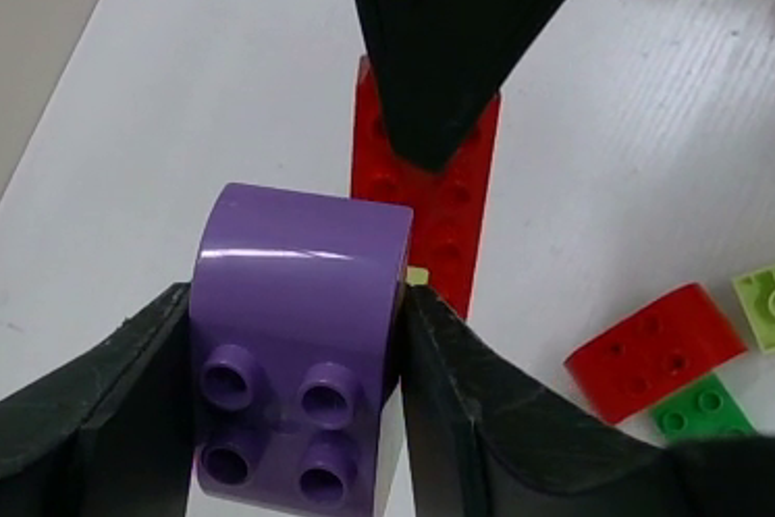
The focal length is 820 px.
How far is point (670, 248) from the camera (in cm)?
35.6
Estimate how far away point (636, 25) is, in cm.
38.4
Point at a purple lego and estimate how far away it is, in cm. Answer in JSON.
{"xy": [298, 273], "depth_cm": 12.2}
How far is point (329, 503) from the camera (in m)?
0.129
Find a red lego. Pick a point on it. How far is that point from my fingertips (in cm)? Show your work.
Where the fingertips would meet: pixel (298, 301), depth ≈ 14.9 cm
Red lego: pixel (682, 337), depth ≈ 30.3 cm
Ahead = object depth - fingertip depth = 30.3 - 14.9 = 15.4 cm
Right of the fingertips ≈ 13.8 cm
Down from the fingertips ≈ 3.0 cm
Total distance = √(ahead² + right² + down²) = √(15.4² + 13.8² + 3.0²) = 20.9 cm
